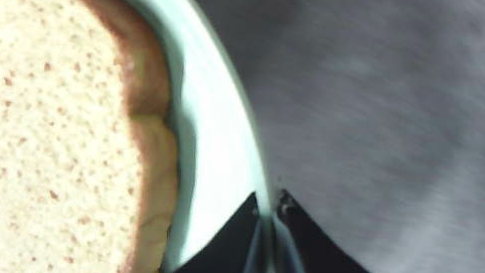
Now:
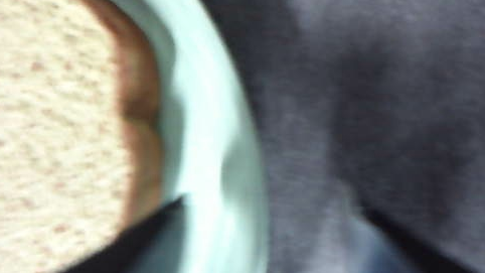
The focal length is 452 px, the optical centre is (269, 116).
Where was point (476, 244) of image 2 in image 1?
out of view
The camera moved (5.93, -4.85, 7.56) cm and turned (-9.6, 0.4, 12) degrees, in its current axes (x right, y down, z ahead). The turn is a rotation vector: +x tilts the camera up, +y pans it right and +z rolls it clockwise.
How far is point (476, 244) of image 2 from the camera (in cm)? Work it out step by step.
In image 1: out of view, so can't triangulate
Depth by eye ≈ 12.4 cm
